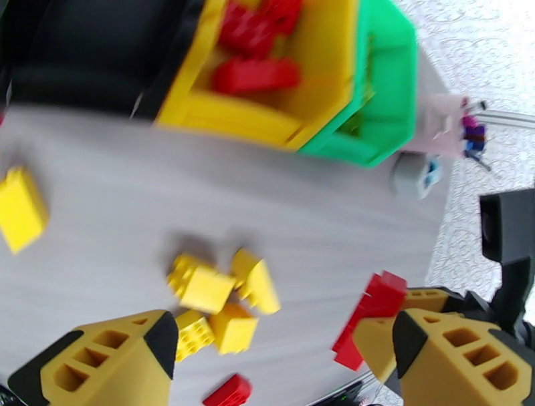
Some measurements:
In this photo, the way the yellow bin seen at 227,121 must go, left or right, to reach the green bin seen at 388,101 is right.
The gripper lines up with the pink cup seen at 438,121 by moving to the right.
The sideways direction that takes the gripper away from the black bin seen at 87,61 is right.
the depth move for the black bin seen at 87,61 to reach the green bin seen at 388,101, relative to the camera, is farther
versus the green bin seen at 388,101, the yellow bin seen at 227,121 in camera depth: closer
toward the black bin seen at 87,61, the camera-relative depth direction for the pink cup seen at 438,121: closer
